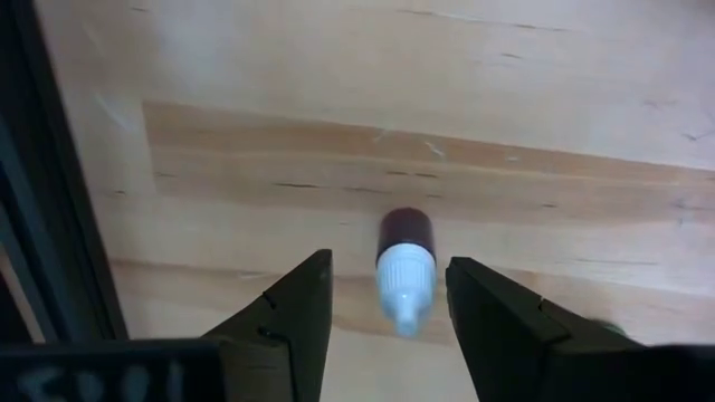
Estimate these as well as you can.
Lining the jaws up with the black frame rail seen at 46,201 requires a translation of 12.4 centimeters to the left and 1.2 centimeters up.
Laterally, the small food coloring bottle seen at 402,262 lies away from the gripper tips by 0.3 centimeters to the right.
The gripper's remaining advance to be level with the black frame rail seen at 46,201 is 2.5 centimeters.
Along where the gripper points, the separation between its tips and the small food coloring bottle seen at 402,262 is 0.6 centimeters.
